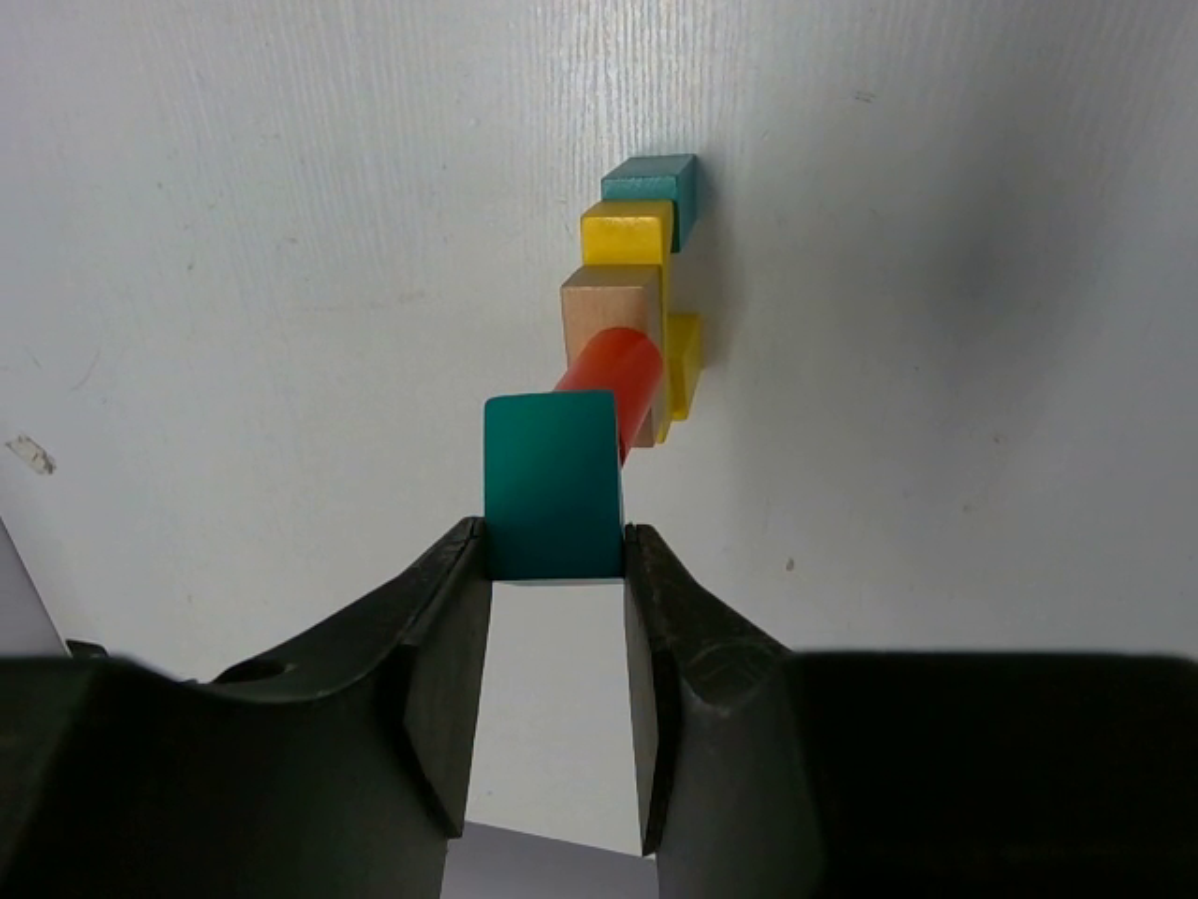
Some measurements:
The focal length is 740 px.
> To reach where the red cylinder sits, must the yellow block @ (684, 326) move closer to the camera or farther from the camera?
closer
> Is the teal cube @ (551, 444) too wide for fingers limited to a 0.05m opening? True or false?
false
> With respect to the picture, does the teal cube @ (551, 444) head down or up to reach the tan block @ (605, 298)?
up
